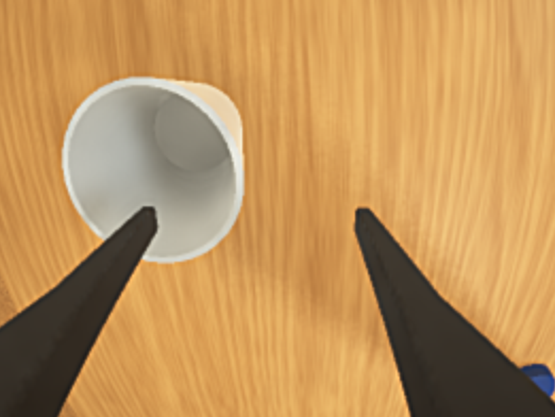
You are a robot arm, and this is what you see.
depth of the cup at x=158, y=162
Tell me briefly.
Somewhere near 0.22 meters.
What's the distance to the spot at x=35, y=30 from the camera position? Tell me briefly.
Depth: 0.19 meters.
distance camera the spot at x=354, y=241
Tell me briefly.
It's roughly 0.25 meters from the lens.
Depth-wise, the spot at x=243, y=264 or the spot at x=107, y=184: which comes first? Tell me briefly.
The spot at x=107, y=184 is closer.
Compared with the spot at x=505, y=152, is the spot at x=351, y=284 closer to the camera? (yes/no)
no
please estimate depth for the spot at x=553, y=118
Tell me briefly.
0.20 meters from the camera.
